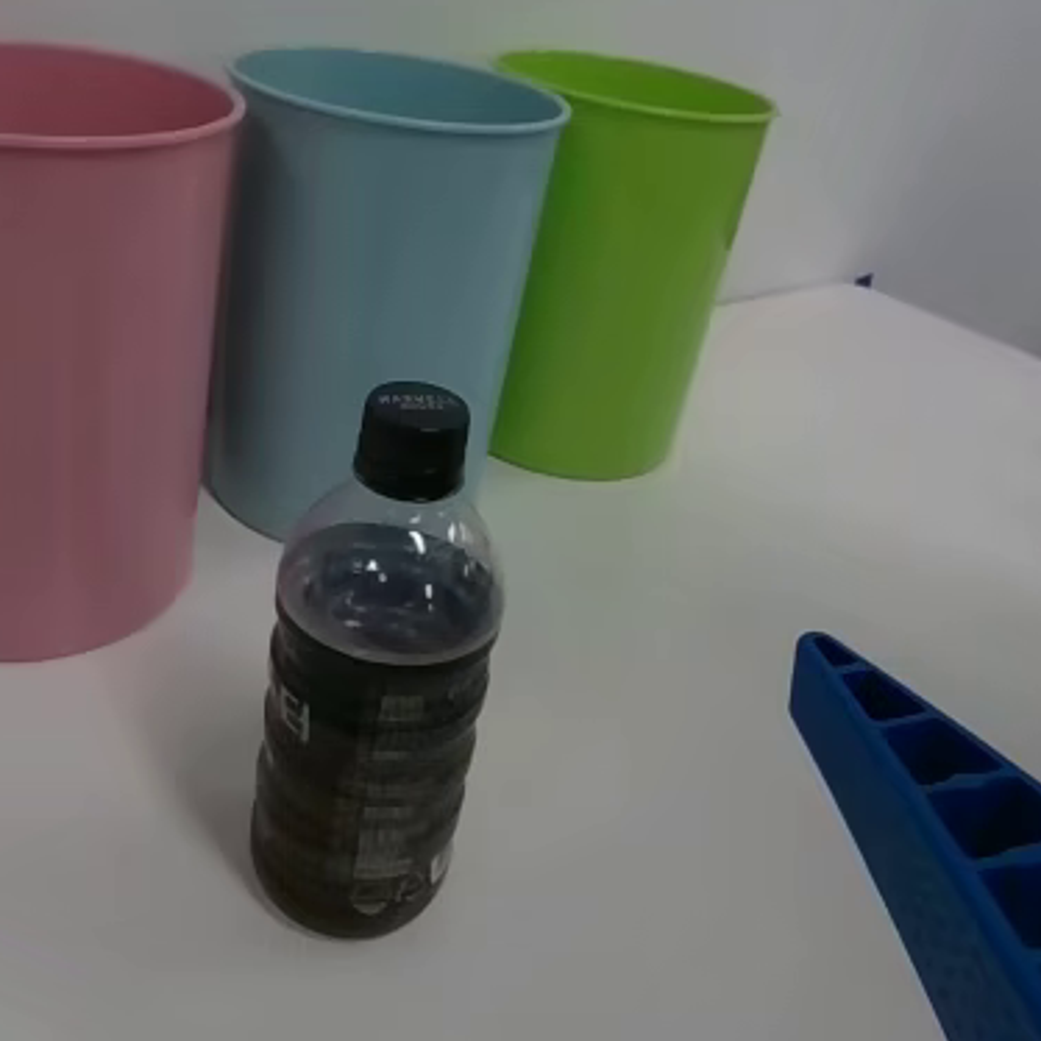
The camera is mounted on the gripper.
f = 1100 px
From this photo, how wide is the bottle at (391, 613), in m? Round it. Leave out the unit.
0.06
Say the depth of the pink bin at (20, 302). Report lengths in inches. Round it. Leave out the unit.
15
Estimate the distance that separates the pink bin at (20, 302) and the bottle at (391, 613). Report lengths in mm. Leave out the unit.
172
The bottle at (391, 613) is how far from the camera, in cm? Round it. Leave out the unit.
31
